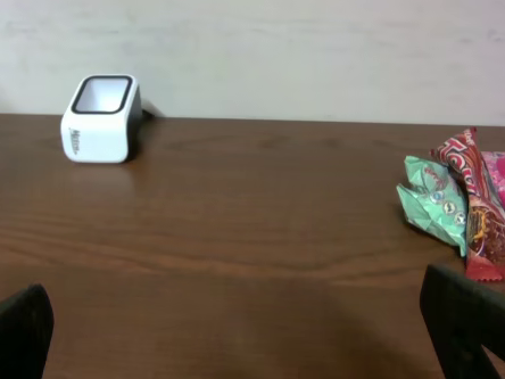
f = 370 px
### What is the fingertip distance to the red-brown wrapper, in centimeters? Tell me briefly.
Approximately 30.9 centimetres.

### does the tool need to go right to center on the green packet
yep

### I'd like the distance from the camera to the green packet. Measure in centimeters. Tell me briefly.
Somewhere near 34.9 centimetres.

